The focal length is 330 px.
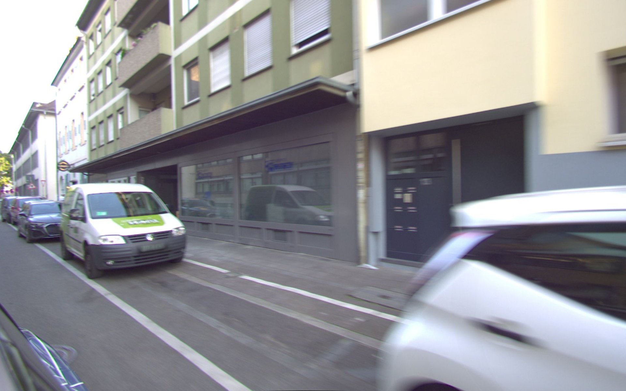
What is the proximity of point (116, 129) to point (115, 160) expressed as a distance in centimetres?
359

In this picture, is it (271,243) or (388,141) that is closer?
(388,141)

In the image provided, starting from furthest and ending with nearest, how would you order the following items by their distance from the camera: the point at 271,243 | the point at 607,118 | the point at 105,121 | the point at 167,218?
the point at 105,121 > the point at 271,243 > the point at 167,218 > the point at 607,118

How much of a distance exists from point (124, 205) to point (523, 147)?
821 cm

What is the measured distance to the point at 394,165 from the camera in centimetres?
595

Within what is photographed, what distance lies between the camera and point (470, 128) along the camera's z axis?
15.8 feet

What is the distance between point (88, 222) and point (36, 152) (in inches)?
1844

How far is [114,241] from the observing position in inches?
229

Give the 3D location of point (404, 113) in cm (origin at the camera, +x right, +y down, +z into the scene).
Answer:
(151, -123, 510)

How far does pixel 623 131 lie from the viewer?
373 cm

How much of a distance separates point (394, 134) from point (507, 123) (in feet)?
5.52

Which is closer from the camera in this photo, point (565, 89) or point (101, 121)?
point (565, 89)

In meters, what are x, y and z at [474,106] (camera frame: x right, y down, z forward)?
(2.22, -1.15, 4.35)

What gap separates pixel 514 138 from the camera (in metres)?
4.48

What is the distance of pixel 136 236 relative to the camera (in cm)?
591

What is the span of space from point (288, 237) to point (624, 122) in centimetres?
595

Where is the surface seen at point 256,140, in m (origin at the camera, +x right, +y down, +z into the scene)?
(-1.33, -1.33, 8.29)

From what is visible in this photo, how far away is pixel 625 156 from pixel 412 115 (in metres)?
2.47

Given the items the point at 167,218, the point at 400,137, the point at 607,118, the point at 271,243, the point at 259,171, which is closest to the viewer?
the point at 607,118

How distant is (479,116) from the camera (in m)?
4.54

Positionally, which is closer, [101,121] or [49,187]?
[101,121]

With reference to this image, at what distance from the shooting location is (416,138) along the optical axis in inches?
237

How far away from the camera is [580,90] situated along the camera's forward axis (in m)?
3.81
